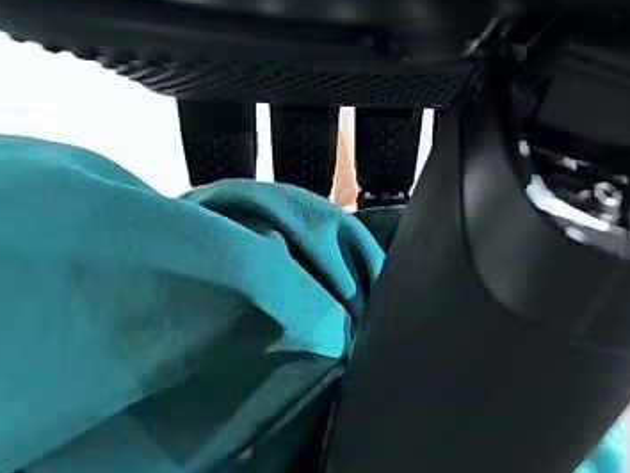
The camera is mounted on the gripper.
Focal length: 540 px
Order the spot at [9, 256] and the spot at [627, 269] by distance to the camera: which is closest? spot at [627, 269]
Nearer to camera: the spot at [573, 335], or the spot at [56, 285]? spot at [573, 335]
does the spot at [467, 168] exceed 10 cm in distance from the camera No.
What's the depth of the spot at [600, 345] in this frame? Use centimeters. 6.0
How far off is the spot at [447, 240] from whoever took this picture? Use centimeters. 6.3
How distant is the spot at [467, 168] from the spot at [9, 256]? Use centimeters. 6.6
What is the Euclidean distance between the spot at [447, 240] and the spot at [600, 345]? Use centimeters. 2.1
